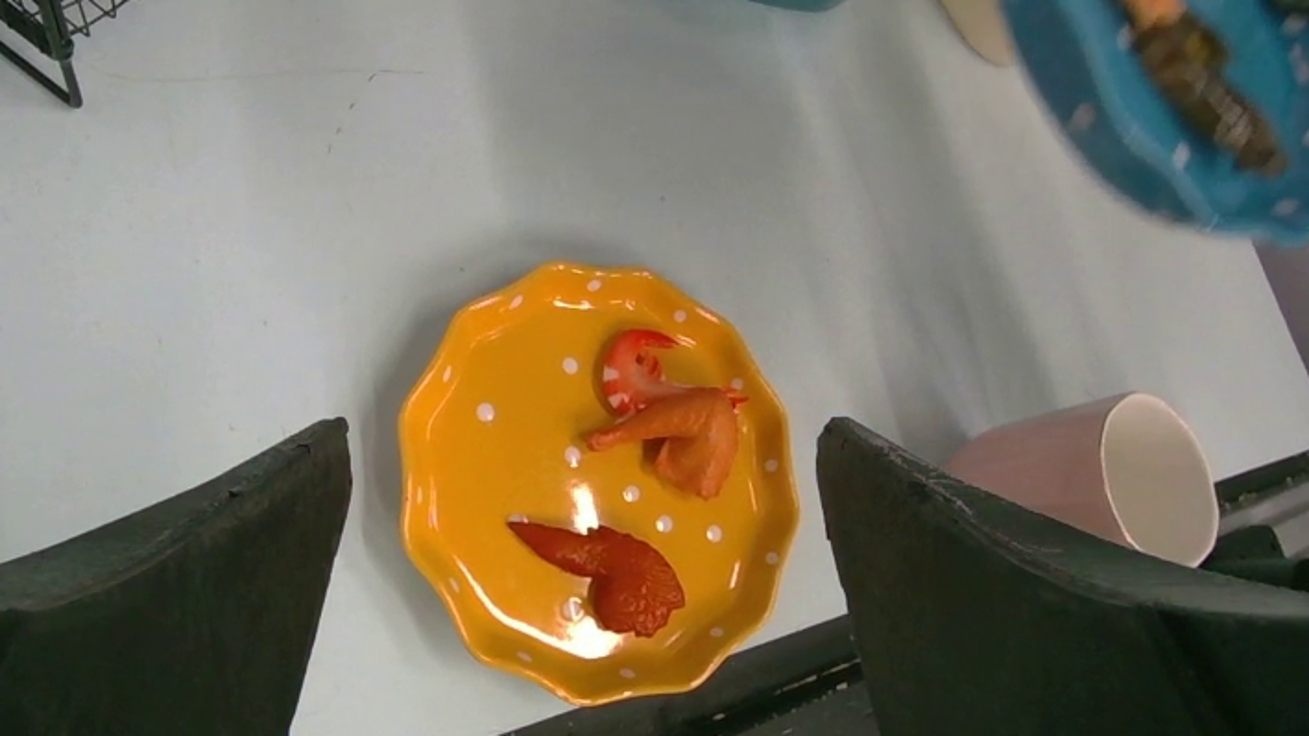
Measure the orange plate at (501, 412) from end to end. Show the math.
Real size ≈ 19.3 cm
Endpoints: (595, 271), (604, 702)
Apparent size = sqrt((604 - 595)^2 + (702 - 271)^2) = 431 px
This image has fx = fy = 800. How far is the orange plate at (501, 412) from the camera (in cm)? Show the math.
Depth = focal length * real size / apparent size = 800 * 19.3 / 431 = 35.8 cm
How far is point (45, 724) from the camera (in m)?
0.066
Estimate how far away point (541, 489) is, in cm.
35.7
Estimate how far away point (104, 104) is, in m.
0.331
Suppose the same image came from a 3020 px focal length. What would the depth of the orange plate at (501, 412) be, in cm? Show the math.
Depth = focal length * real size / apparent size = 3020 * 19.3 / 431 = 135.2 cm
